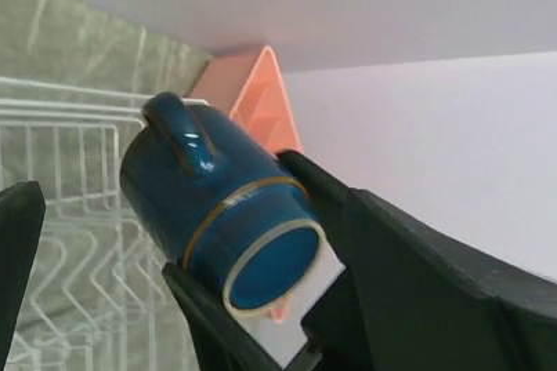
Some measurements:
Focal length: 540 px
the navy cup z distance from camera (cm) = 20
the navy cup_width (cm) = 6
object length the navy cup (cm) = 9
